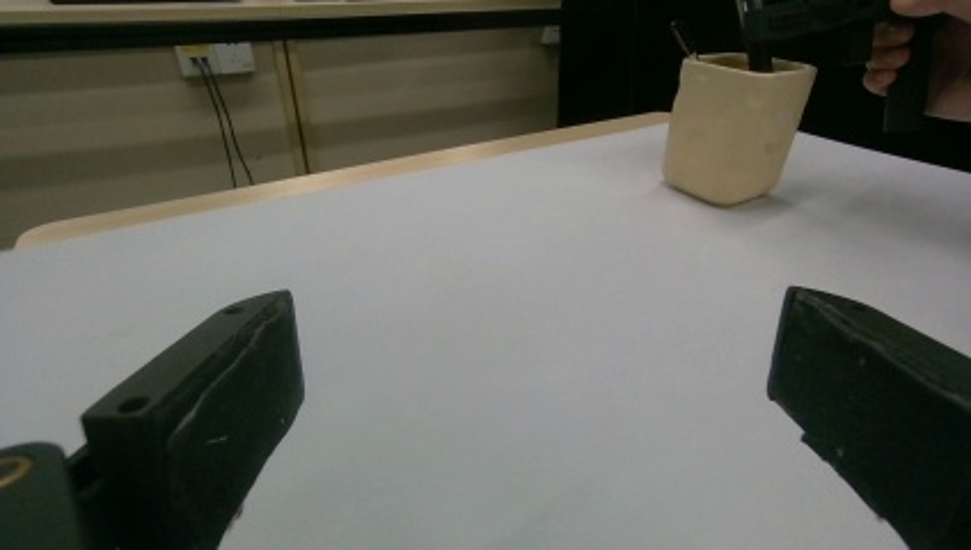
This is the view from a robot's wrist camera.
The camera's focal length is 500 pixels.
I'm wondering whether the cup is less wide than 60 millimetres. Yes or no? no
